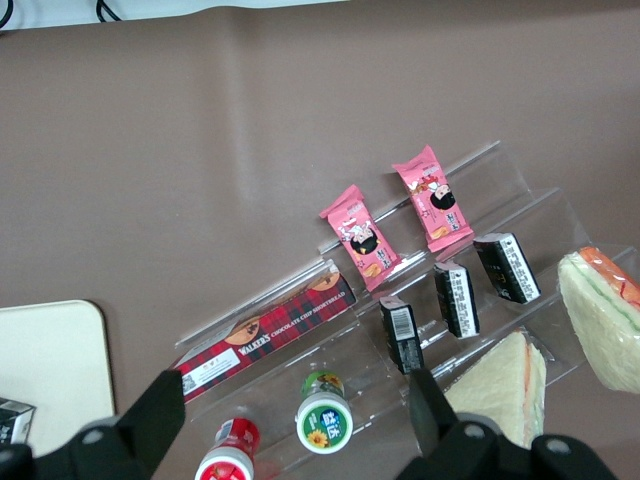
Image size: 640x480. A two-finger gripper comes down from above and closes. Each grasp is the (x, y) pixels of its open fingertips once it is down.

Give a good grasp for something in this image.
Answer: [[289, 414], [360, 410]]

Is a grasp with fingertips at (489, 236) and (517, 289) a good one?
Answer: No

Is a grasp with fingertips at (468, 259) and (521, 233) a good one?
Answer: Yes

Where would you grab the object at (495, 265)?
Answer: [[480, 281], [529, 253]]

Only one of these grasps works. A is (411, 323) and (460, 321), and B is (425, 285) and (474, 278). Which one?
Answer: B

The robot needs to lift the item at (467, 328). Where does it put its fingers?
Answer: [[424, 295], [480, 302]]

